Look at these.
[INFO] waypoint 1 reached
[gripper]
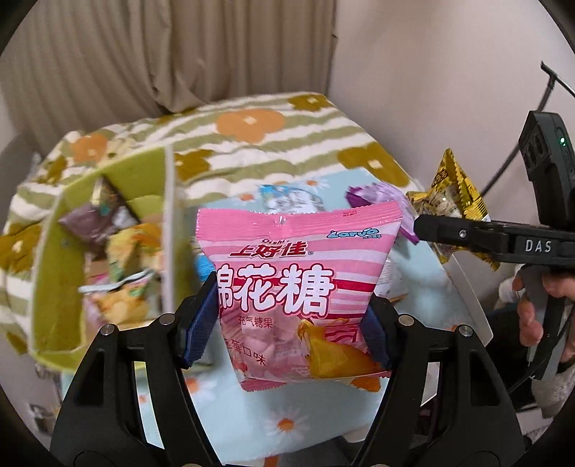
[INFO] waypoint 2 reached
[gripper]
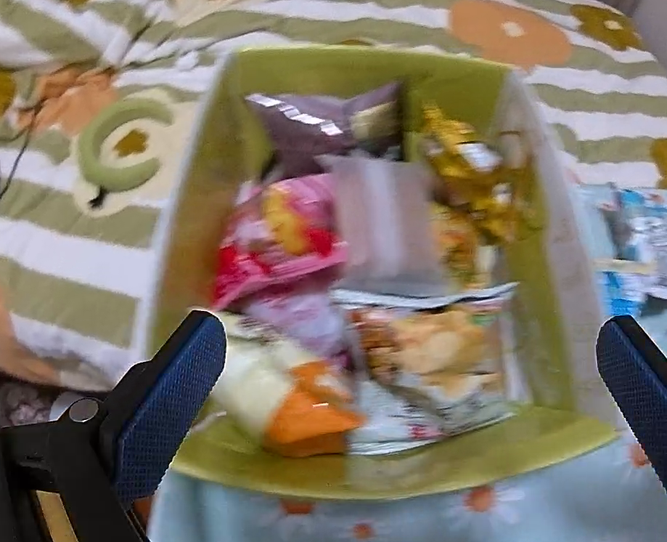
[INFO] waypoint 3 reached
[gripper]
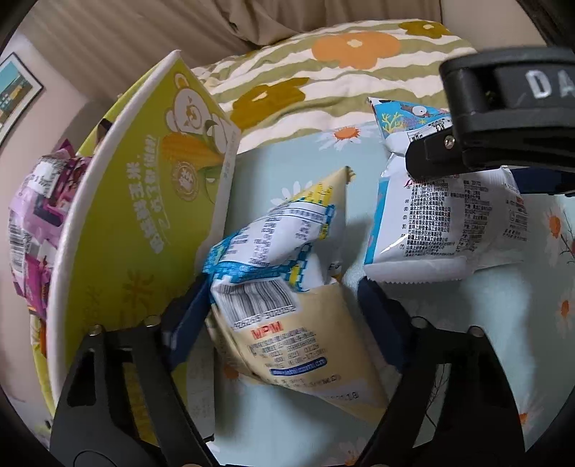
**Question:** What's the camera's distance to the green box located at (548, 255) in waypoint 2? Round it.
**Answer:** 11 inches.

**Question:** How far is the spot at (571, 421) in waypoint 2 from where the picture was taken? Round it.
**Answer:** 9 inches.

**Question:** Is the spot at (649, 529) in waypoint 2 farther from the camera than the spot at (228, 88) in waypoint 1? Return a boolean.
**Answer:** False

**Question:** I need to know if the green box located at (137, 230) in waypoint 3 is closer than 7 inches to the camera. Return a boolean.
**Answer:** True

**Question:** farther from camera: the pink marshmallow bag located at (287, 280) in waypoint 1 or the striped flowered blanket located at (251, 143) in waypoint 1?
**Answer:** The striped flowered blanket.

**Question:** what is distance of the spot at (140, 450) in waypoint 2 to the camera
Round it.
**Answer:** 3 inches.

